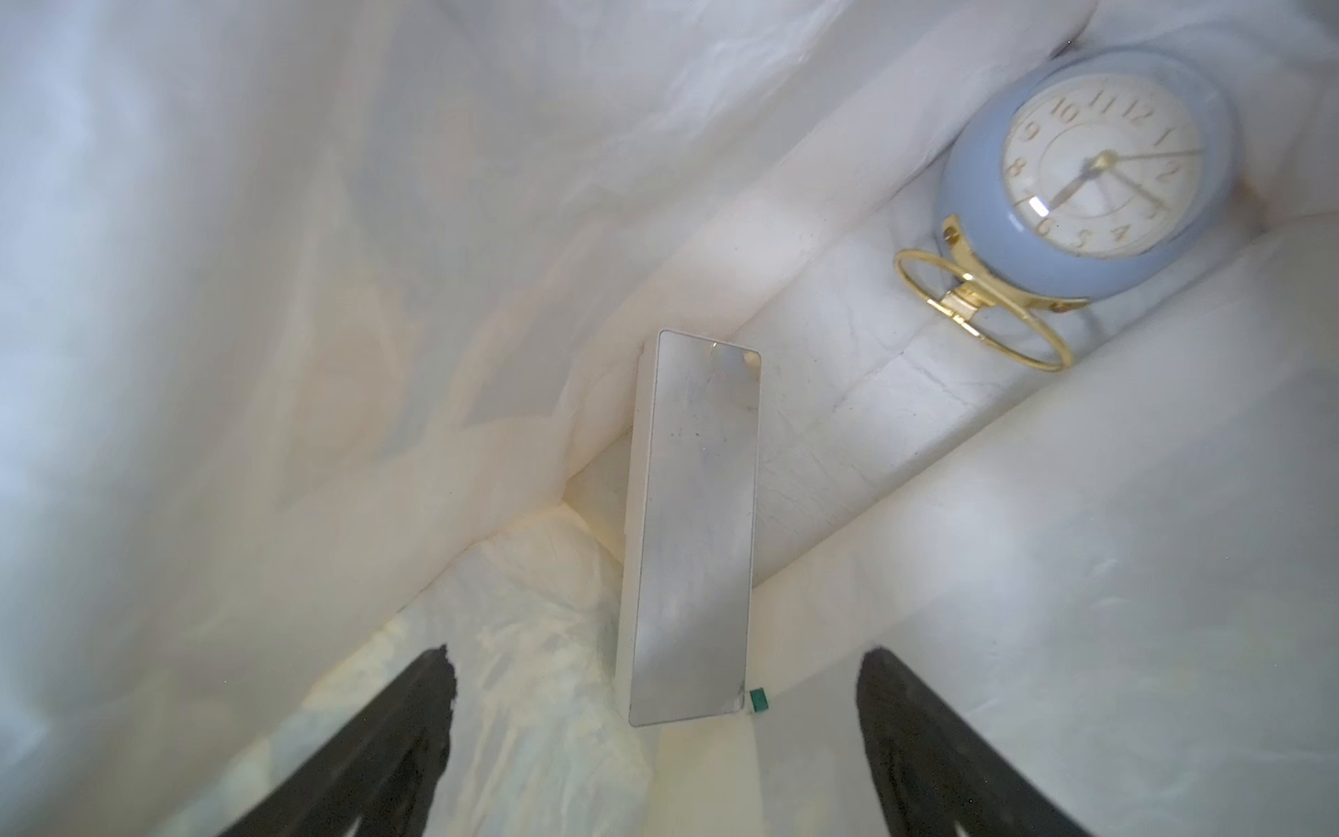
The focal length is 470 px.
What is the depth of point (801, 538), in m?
0.249
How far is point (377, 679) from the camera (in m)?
0.133
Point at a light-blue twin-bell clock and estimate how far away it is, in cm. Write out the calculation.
Pixel: (1090, 172)
Edges: (984, 107), (1152, 274)
Size in pixels = √((1152 − 984)² + (274 − 107)²) = 237 px
True size ≈ 8.5 cm
Distance = focal length × true size ÷ size in pixels = 470 × 8.5 ÷ 237 = 16.9 cm
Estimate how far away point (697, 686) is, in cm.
20.9
